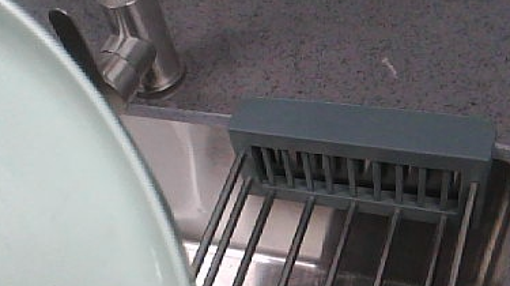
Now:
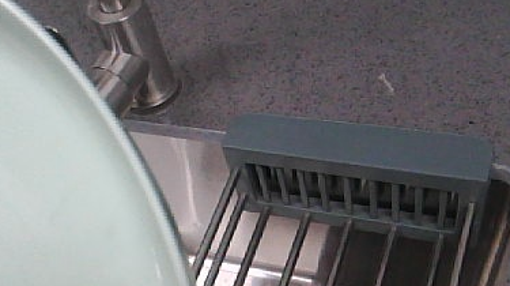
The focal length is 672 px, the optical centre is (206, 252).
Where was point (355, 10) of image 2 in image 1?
out of view
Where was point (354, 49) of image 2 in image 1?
[357, 34]
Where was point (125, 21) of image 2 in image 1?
[133, 5]
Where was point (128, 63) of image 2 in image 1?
[135, 47]
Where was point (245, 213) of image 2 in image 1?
[250, 197]
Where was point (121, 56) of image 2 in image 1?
[129, 40]
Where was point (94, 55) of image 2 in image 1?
[101, 40]
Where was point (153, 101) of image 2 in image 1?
[159, 86]
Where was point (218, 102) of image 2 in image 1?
[223, 87]
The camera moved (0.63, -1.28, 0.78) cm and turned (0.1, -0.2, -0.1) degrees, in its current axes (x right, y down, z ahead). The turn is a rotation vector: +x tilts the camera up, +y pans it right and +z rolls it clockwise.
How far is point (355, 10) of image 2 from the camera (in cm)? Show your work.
Match in image 1: out of view, so can't triangulate
Depth by eye ≈ 55.4 cm
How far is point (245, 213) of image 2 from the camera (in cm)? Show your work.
Match in image 1: (250, 197)
Lens distortion: small
Corrected for the turn = (250, 197) rotated by (-0.1, 0.2, 0.1) degrees = (252, 198)
Parallax in y = 198 − 213 = -15 px
Pixels from centre = 198 − 252 = -54 px
Depth = (focal length × move down − pixels from centre × move ahead) ÷ parallax = (672 × (-1.28) − (-54) × 0.78) ÷ (-15) = (-860.16 − (-42.12)) ÷ (-15) = -818.04 ÷ (-15) = 54.5 cm
